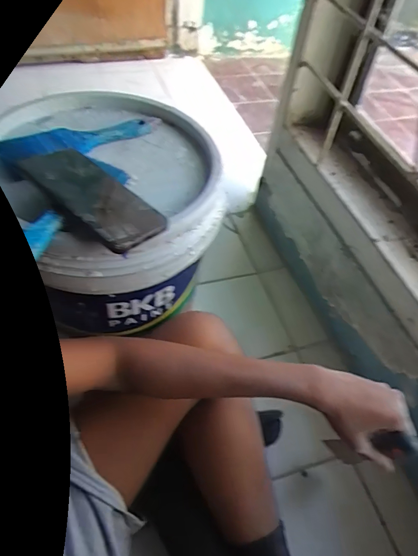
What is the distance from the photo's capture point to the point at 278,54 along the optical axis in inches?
64.61

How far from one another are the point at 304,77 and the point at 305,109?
0.083m

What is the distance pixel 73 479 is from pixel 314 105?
0.770 m

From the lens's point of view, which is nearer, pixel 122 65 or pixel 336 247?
pixel 336 247

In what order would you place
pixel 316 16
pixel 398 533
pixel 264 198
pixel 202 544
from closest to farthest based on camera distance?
pixel 202 544, pixel 398 533, pixel 316 16, pixel 264 198

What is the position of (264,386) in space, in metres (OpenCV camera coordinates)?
(0.064, 0.126, 0.463)

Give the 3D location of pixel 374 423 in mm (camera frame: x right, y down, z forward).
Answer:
(183, 161, 444)

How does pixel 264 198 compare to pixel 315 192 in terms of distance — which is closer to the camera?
pixel 315 192

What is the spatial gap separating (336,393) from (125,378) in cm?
24.0

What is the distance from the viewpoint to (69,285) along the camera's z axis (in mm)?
436

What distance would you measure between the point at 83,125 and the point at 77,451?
0.433 metres

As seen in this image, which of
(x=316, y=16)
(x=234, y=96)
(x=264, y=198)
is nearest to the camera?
(x=316, y=16)

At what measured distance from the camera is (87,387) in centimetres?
45.0

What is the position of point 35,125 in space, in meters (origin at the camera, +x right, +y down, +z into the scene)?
(-0.230, -0.202, 0.532)

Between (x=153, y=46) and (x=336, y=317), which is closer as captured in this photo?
(x=336, y=317)

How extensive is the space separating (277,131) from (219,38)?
0.975 metres

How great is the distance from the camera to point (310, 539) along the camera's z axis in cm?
59.7

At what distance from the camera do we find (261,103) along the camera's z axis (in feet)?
4.788

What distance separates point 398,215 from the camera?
26.79 inches

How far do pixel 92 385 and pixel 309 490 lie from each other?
1.322 feet

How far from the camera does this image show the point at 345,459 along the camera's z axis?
58.6 cm

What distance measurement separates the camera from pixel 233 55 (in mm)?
1618

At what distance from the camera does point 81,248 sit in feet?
1.327
